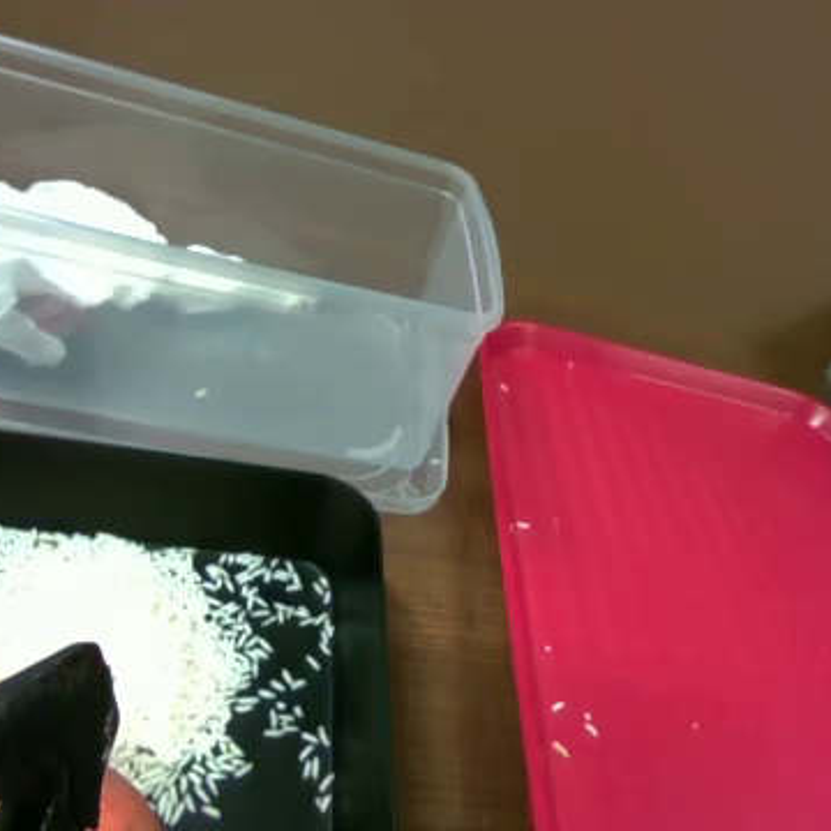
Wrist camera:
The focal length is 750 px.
> teleop check: sideways distance from claw to the red tray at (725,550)? Tell me briefly.
Best guess: 13.2 cm right.
> What is the projected distance from the fingertips to the red tray along the approach direction? Tell me briefly.
The red tray: 26.5 cm.
